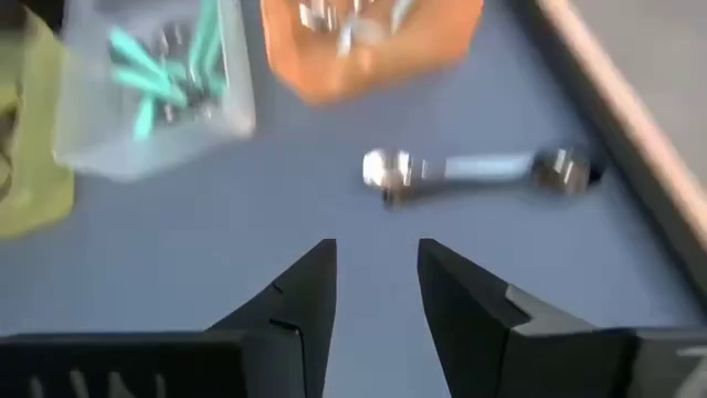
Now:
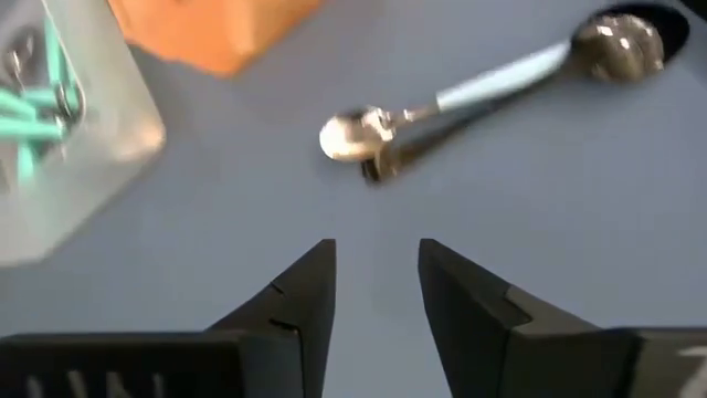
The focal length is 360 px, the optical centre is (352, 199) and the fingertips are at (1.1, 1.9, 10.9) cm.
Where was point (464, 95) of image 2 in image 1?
[461, 170]
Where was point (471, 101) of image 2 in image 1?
[464, 175]
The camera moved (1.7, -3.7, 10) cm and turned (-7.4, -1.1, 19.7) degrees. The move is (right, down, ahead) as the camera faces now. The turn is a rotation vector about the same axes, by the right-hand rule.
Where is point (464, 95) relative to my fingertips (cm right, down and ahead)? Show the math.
Same point in image 1: (461, 170)
Lens distortion: small
With the camera's turn undone = (461, 170) rotated by (7.4, 1.1, -19.7) degrees = (447, 85)
Shift in x = 447 - 464 = -17 px
Pixels from centre = 447 - 352 = 95 px
Depth = (focal length * move right - pixels from centre * move ahead) / shift = (360 * 1.7 - 95 * 10) / (-17) = (612 - 950) / (-17) = -338 / (-17) = 19.9 cm
Right of the camera = (x - centre x) * depth / focal length = (464 - 352) * 19.9 / 360 = 6.2 cm
Down from the camera = (y - centre y) * depth / focal length = (95 - 199) * 19.9 / 360 = -5.7 cm
Offset = (right, down, depth) - fingertips = (6.2, -5.7, 19.9) - (1.1, 1.9, 10.9) = (5.1, -7.6, 9.0) cm
Would closing now pinch that exact spot? no
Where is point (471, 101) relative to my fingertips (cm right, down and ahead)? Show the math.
Same point in image 1: (464, 175)
Lens distortion: small
With the camera's turn undone = (464, 175) rotated by (7.4, 1.1, -19.7) degrees = (451, 89)
Shift in x = 451 - 471 = -20 px
Pixels from centre = 451 - 352 = 99 px
Depth = (focal length * move right - pixels from centre * move ahead) / shift = (360 * 1.7 - 99 * 10) / (-20) = (612 - 990) / (-20) = -378 / (-20) = 18.9 cm
Right of the camera = (x - centre x) * depth / focal length = (471 - 352) * 18.9 / 360 = 6.2 cm
Down from the camera = (y - centre y) * depth / focal length = (101 - 199) * 18.9 / 360 = -5.1 cm
Offset = (right, down, depth) - fingertips = (6.2, -5.1, 18.9) - (1.1, 1.9, 10.9) = (5.1, -7.0, 8.0) cm
Would closing now pinch that exact spot? no
